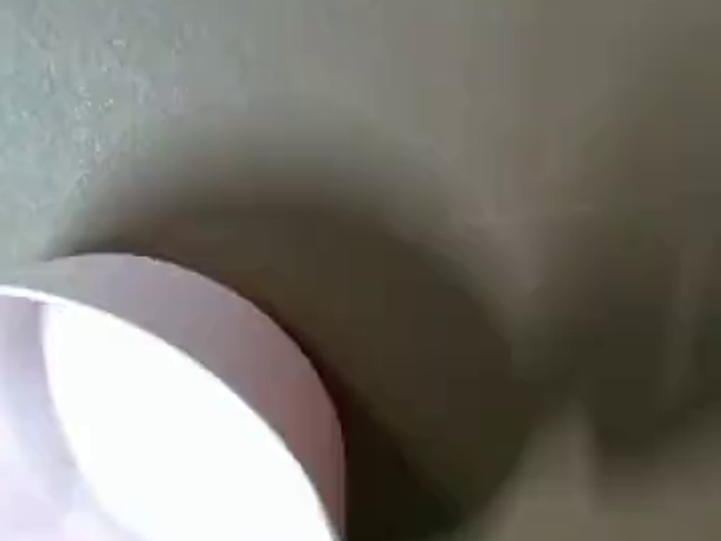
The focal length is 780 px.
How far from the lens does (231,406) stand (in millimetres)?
191

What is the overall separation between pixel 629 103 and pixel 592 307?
0.043m

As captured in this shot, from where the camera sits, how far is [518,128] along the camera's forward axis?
15.4cm

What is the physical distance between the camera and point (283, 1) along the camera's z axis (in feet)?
0.507

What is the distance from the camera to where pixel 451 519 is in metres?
0.194

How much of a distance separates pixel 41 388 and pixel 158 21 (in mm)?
96

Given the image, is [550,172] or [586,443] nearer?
[550,172]

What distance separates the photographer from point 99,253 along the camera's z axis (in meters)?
0.186

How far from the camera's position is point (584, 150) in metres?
0.152

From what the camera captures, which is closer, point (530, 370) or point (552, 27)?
point (552, 27)

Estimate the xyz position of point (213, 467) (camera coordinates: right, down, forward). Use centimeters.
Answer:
(-3.7, 5.0, 19.8)

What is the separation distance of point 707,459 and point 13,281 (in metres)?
0.151

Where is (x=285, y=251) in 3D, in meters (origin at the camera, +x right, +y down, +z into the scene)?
(-0.016, -0.004, 0.175)

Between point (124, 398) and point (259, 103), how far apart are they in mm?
83

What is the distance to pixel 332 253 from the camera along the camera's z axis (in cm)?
17.3

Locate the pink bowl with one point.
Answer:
(73, 475)

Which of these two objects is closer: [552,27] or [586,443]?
[552,27]

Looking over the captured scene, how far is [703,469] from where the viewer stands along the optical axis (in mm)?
173
